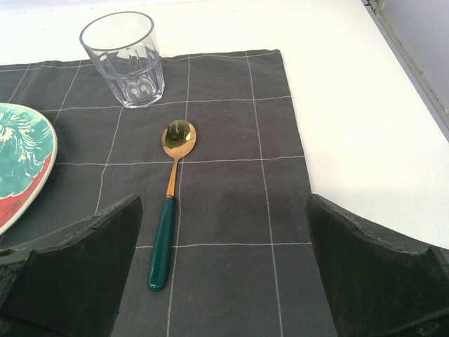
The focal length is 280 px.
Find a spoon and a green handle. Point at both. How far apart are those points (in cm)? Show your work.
Spoon: at (179, 133), depth ≈ 30.3 cm
Green handle: at (159, 262), depth ≈ 23.5 cm
Difference in the image plane ≈ 12.0 cm
Depth difference = 30.3 − 23.5 = 6.8 cm
Total distance = √(difference in the image plane² + depth difference²) = √(12.0² + 6.8²) = 13.8 cm
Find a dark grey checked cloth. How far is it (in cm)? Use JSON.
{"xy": [245, 279], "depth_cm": 22.9}
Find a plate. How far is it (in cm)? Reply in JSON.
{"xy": [29, 140], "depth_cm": 31.7}
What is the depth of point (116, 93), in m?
0.352
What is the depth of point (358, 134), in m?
0.315
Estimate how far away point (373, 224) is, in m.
0.100
